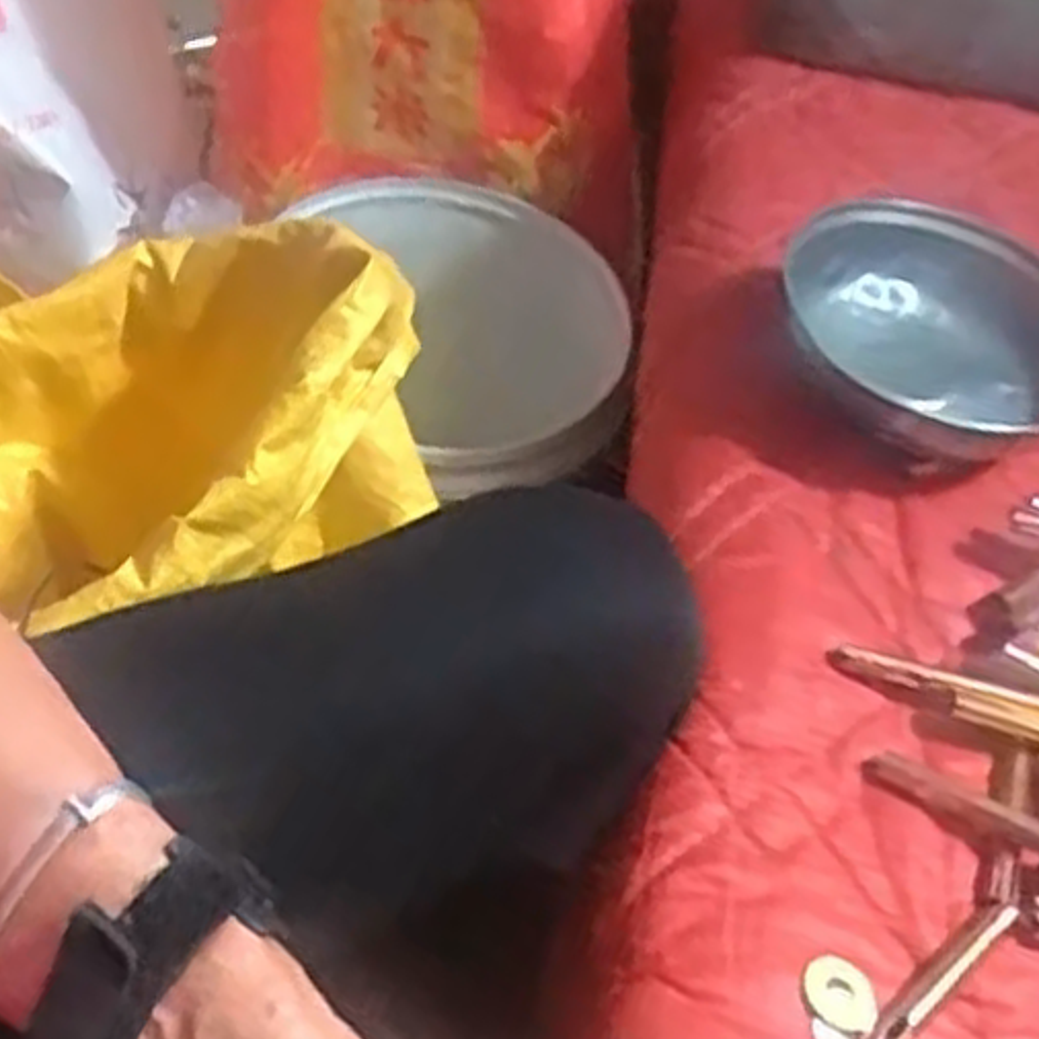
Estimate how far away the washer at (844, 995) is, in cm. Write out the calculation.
Endpoints: (839, 956), (839, 1032)
Actual span ~ 2.3 cm
Span in the image = 1032 - 956 = 76 px
Focal length ~ 1360 px
Distance = focal length * actual span / span in the image = 1360 * 2.3 / 76 = 41.2 cm
